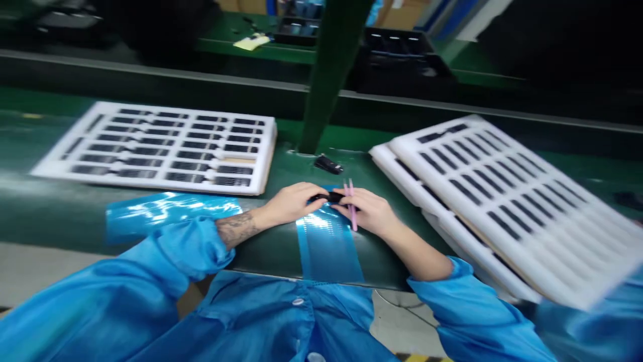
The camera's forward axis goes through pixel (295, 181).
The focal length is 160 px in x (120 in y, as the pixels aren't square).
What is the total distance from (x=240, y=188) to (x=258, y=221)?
89mm

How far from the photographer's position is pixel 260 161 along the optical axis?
1.092 ft

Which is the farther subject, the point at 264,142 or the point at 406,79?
the point at 406,79

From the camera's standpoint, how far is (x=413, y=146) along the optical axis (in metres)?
0.331

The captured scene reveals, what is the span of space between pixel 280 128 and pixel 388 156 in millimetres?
328

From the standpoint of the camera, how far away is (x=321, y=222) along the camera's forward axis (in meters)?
0.336

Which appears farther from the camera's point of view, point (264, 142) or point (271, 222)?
point (264, 142)

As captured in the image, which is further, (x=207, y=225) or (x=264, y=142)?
(x=264, y=142)

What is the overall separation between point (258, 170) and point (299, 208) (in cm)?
13.2

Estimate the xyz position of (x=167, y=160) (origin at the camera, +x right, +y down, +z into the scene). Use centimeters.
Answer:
(-26.0, -5.7, 32.2)

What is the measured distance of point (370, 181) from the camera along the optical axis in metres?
0.410

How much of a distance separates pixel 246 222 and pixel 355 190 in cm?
21.8

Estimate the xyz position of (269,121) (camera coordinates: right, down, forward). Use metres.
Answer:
(-0.059, -0.193, 0.381)

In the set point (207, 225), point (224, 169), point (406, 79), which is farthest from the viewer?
point (406, 79)

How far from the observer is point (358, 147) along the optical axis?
17.21 inches

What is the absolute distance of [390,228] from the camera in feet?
0.892

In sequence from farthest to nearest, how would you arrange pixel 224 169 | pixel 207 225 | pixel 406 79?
pixel 406 79 > pixel 224 169 > pixel 207 225

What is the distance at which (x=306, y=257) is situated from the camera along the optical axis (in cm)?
30.4

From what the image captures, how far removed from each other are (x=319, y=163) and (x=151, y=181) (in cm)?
34.6

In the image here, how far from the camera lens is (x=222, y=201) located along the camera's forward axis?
348 mm

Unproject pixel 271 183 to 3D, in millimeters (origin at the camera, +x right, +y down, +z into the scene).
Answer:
(-53, 7, 365)

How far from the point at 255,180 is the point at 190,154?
163 mm

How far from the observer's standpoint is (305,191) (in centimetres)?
29.4
